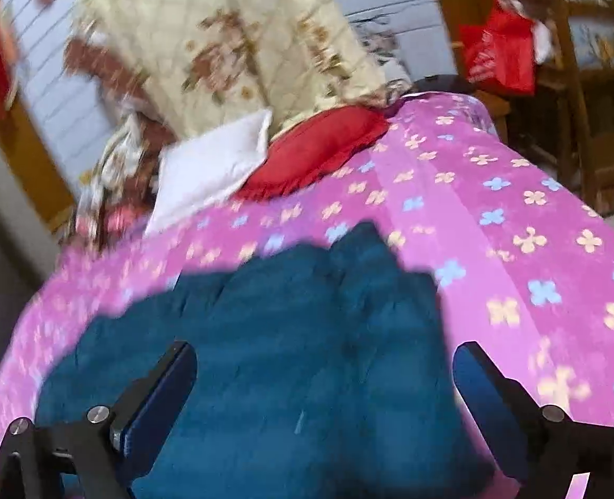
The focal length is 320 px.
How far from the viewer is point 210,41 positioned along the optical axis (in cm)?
87.3

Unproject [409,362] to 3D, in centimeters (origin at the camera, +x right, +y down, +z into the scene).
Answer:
(7.3, 8.1, 21.5)

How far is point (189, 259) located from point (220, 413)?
460 mm

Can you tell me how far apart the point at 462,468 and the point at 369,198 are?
0.461 m

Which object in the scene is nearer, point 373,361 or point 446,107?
point 373,361

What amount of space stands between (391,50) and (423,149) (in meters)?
0.662

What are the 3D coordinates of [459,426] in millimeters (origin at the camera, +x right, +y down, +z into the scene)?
(100, 117, 175)

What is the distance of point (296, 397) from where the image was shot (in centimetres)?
22.2

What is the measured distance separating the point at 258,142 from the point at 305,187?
31.0 centimetres

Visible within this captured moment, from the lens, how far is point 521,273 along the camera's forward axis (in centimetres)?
30.6

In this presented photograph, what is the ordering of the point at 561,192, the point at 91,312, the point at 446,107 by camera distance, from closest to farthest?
the point at 561,192 < the point at 91,312 < the point at 446,107

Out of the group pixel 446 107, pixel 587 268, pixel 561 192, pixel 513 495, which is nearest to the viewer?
pixel 513 495

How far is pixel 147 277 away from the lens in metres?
0.649

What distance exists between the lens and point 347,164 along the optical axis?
701 millimetres

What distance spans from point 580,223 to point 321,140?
1.925ft

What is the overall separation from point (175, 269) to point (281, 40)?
0.804 meters

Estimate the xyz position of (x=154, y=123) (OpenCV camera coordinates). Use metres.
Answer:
(-0.542, -0.443, 0.997)

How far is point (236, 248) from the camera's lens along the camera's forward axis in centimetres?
59.3

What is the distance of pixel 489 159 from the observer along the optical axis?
0.513 m

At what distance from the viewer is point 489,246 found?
35.9cm

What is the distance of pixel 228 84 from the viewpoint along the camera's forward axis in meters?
0.962

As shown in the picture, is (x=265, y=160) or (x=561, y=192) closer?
(x=561, y=192)
